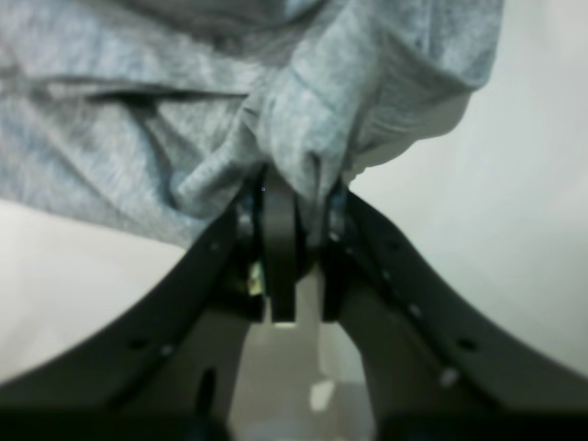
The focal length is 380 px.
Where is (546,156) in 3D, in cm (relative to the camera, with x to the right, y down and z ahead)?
(7.6, -1.9, 10.7)

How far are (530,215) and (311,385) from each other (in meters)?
0.089

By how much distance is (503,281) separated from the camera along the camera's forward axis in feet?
0.379

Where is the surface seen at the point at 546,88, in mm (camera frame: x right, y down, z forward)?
(73, -39, 102)

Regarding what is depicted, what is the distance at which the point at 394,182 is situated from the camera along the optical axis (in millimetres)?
115

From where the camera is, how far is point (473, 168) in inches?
4.37

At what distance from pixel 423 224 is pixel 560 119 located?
0.164ft

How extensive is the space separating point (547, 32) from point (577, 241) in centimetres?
6.3

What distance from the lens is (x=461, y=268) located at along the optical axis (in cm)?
11.7

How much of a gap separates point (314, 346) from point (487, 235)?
6.6 cm

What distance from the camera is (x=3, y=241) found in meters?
0.134

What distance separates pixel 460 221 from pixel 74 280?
128 mm

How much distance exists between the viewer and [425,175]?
11.4cm

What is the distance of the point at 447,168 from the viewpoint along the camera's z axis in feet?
0.368

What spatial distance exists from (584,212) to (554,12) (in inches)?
2.33

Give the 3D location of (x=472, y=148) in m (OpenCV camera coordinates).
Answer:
(0.054, -0.022, 0.110)

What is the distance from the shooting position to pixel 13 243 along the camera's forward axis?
0.437ft

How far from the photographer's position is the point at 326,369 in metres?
0.126
